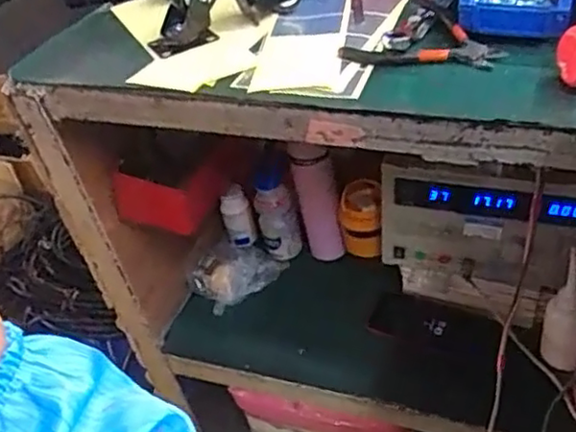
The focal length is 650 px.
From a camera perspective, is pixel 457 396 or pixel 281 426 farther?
pixel 281 426

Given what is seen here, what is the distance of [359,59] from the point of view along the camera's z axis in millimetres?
644

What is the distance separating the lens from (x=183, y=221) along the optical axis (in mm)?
850

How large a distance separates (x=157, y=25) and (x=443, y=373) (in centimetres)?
58.3

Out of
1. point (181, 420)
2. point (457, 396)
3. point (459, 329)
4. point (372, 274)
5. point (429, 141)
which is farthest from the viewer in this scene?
point (372, 274)

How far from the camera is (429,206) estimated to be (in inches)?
34.82

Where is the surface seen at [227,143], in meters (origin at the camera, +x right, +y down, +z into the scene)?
(-0.099, -0.118, 1.073)

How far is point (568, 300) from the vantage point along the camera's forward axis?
82.4 centimetres

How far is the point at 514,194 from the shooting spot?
0.820 m

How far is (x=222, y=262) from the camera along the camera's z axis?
3.423 feet

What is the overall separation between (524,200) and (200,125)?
42.7 cm

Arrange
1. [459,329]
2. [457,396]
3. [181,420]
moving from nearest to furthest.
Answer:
[181,420] → [457,396] → [459,329]

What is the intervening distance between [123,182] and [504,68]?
0.484m

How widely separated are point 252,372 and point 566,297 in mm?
437

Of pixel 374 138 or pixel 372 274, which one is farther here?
pixel 372 274

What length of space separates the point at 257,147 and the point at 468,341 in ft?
1.449

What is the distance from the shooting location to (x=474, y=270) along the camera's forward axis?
914mm

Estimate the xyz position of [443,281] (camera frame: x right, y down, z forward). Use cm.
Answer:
(22.6, 9.6, 94.6)

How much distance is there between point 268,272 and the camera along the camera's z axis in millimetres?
1087

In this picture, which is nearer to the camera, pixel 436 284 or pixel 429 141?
pixel 429 141

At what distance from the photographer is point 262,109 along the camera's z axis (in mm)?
608

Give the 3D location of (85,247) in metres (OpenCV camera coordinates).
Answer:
(-0.257, 0.040, 0.842)

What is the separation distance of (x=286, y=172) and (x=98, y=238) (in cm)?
34.5
